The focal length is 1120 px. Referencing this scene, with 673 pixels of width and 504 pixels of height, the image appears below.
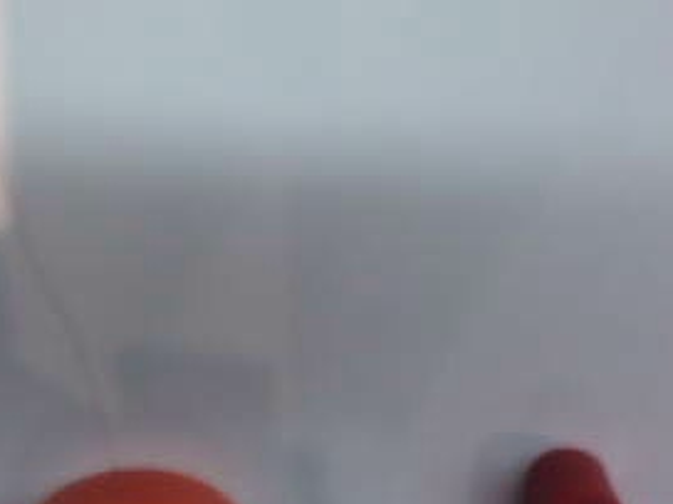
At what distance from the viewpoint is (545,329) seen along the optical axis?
100 millimetres

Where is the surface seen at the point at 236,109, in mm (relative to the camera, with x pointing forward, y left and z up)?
(91, 8, 12)

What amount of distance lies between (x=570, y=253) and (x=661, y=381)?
1.5 centimetres

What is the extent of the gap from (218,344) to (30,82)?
1.10 inches

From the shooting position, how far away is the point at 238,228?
0.311 feet

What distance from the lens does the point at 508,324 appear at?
0.100 metres

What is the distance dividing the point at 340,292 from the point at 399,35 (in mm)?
23

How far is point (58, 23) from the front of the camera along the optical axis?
0.285ft

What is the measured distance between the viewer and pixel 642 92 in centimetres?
9.2

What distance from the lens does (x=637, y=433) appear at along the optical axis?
0.105m

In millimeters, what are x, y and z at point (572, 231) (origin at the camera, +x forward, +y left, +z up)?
(97, -20, 2)

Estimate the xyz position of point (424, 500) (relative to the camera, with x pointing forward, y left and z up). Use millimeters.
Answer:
(106, -8, -22)

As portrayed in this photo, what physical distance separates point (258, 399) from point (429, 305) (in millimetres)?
17

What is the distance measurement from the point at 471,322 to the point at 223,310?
2.1 cm

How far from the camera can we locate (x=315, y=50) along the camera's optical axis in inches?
3.51

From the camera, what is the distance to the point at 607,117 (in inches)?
3.66

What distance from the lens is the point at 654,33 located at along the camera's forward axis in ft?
0.297
